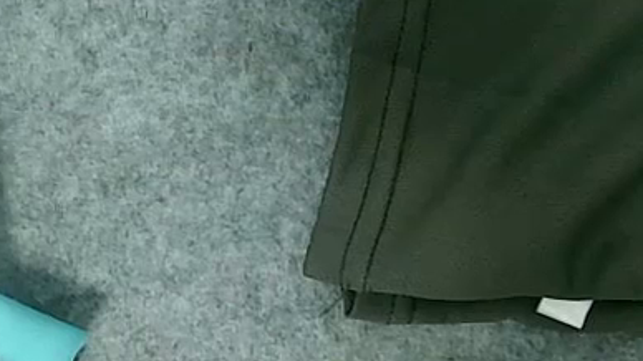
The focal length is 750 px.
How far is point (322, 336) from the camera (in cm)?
23.0
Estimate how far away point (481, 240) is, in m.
0.214
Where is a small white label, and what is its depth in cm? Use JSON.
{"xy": [569, 312], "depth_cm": 21.4}
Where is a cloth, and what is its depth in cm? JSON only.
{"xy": [554, 131], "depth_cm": 21.0}
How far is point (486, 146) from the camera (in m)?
0.212
